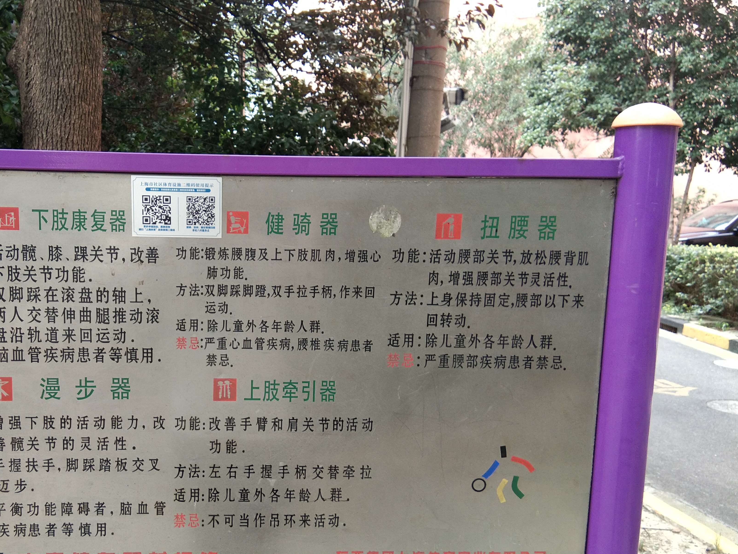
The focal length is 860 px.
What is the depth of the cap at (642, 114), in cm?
157.9
